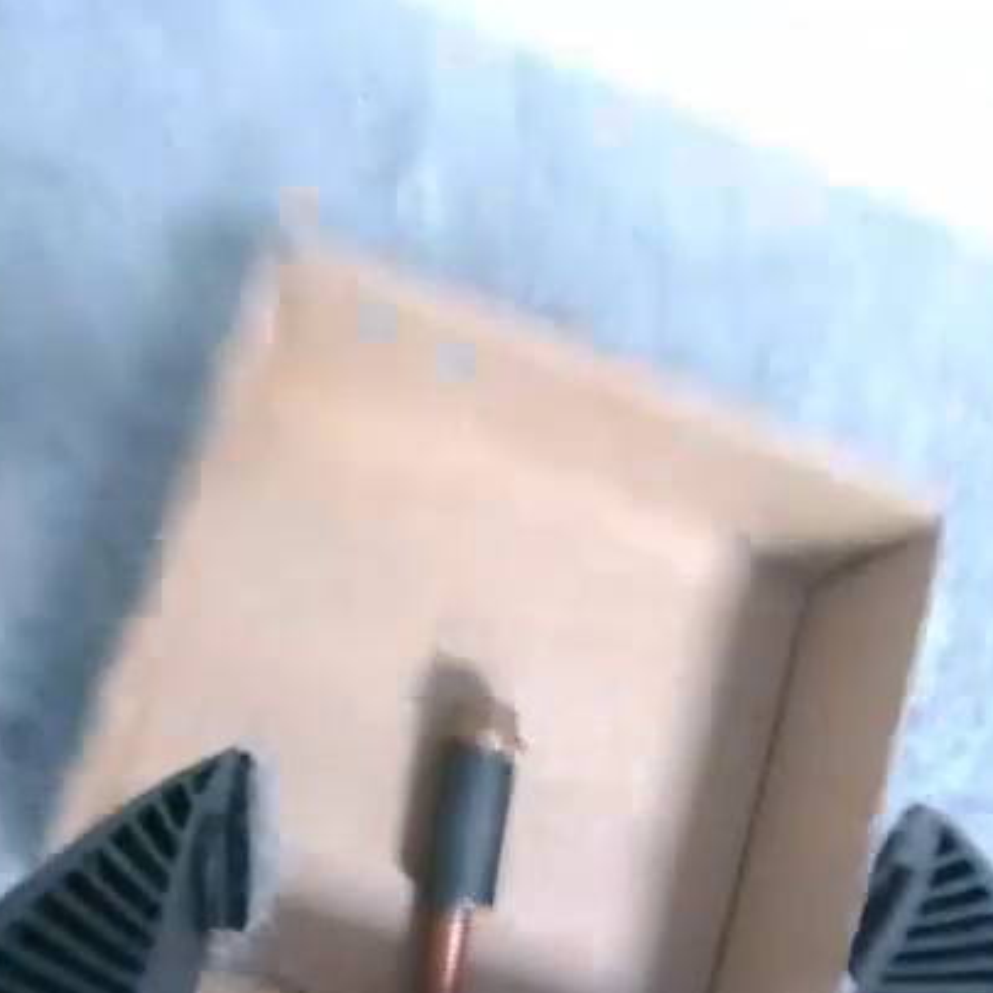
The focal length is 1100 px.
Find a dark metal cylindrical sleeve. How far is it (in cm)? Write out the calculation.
Pixel: (474, 773)
Endpoints: (462, 903), (479, 745)
Size in the image = sqrt((479 - 462)^2 + (903 - 745)^2) = 159 px
True size ≈ 3.4 cm
Depth = focal length * true size / size in the image = 1100 * 3.4 / 159 = 23.5 cm
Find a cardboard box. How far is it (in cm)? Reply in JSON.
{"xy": [435, 498], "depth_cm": 27.1}
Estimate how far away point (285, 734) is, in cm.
25.6
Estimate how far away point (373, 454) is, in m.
0.27
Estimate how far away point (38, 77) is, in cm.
27.8
